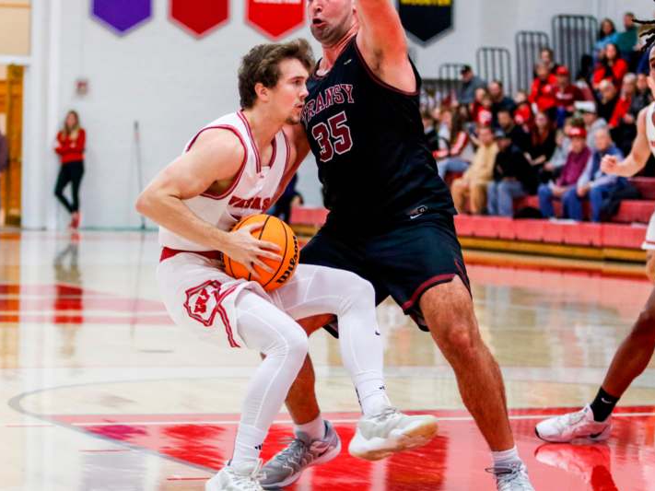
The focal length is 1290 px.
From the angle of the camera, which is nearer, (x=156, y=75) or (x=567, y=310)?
(x=567, y=310)

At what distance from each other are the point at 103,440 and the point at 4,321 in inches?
166

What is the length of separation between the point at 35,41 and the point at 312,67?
20.4 m

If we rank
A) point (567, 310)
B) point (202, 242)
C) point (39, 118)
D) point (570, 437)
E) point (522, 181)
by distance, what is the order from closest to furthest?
point (202, 242)
point (570, 437)
point (567, 310)
point (522, 181)
point (39, 118)

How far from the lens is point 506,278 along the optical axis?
1421cm

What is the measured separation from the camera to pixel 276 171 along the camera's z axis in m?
4.52

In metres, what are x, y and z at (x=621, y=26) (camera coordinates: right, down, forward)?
(5.62, -4.19, 24.62)

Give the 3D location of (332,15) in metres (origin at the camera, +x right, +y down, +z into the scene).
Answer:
(0.02, -0.84, 4.69)

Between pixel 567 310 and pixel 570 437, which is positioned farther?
pixel 567 310

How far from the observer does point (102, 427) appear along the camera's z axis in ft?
17.3

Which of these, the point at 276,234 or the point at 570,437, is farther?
the point at 570,437

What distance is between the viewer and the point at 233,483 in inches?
157

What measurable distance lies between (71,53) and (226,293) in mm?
20640

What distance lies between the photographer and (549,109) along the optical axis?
20.5 m

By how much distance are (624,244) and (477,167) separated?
350cm

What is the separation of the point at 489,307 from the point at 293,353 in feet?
22.7

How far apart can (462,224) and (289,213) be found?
14.5 feet

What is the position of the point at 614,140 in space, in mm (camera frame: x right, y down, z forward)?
(4007, -1464, 17942)

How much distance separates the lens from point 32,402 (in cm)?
583

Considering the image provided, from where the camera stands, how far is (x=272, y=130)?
14.5 feet

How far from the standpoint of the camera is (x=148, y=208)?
416cm

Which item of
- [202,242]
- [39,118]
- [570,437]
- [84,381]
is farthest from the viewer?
[39,118]

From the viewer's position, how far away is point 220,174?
4217 mm
